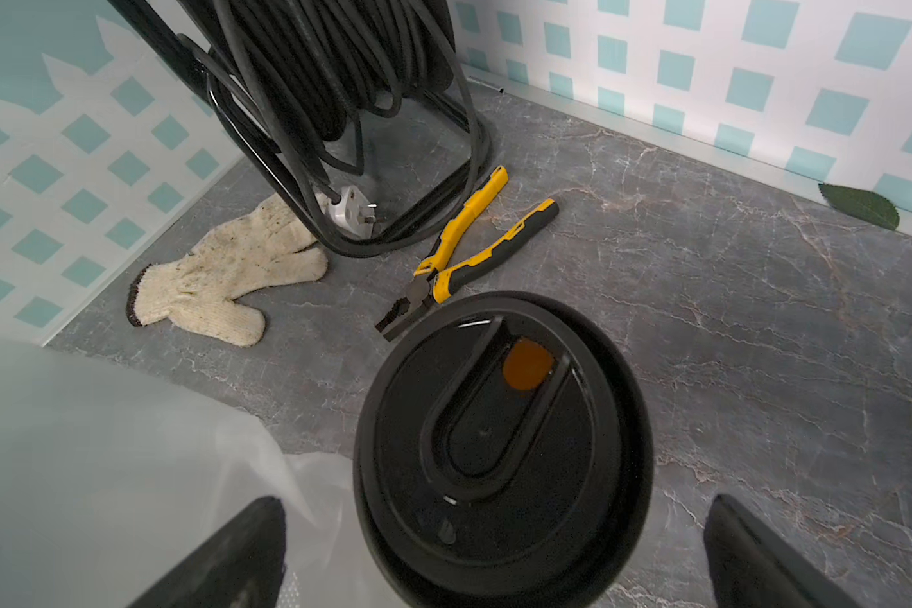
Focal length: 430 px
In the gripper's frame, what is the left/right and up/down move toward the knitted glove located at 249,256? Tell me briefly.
You'd move 24.7 cm left and 7.8 cm down.
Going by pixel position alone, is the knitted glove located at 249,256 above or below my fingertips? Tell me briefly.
In the 2D image, the knitted glove located at 249,256 is above the fingertips.
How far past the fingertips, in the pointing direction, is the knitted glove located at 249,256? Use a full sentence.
Depth-wise, along the approach, the knitted glove located at 249,256 lies in front of the fingers by 33.1 cm.
